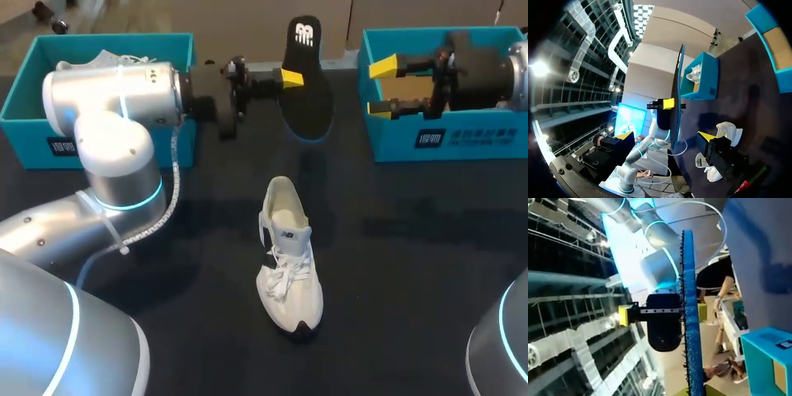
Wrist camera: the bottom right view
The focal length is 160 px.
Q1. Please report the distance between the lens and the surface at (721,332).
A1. 201.1 centimetres

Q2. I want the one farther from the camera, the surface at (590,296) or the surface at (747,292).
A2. The surface at (590,296)

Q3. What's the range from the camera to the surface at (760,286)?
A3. 58.1 centimetres

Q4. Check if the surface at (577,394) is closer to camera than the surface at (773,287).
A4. Nope

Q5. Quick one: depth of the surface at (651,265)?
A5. 43.3 centimetres

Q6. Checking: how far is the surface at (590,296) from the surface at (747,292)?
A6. 594.7 centimetres

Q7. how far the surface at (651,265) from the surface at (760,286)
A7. 46.0 centimetres

